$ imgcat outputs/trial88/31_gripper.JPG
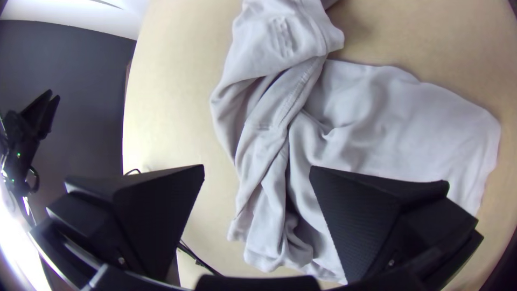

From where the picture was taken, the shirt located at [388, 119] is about 0.16 metres away.
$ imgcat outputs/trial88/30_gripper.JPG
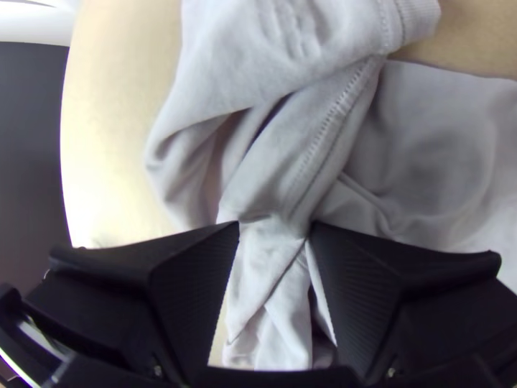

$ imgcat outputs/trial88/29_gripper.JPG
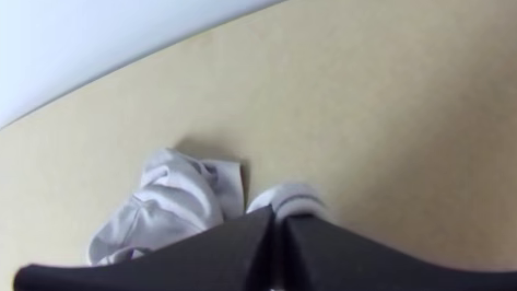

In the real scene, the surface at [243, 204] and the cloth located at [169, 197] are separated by 0.06 metres, point to point.
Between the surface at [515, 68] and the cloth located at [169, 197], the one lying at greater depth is the cloth located at [169, 197].
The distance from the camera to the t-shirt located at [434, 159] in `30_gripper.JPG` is 0.10 metres.
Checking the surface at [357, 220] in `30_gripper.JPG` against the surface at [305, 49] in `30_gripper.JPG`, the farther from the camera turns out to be the surface at [357, 220] in `30_gripper.JPG`.
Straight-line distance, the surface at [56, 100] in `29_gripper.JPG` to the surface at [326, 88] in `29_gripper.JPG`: 0.43 metres.
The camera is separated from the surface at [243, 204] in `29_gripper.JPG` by 0.30 metres.
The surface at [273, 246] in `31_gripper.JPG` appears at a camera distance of 0.19 metres.
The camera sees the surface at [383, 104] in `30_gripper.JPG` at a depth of 0.11 metres.
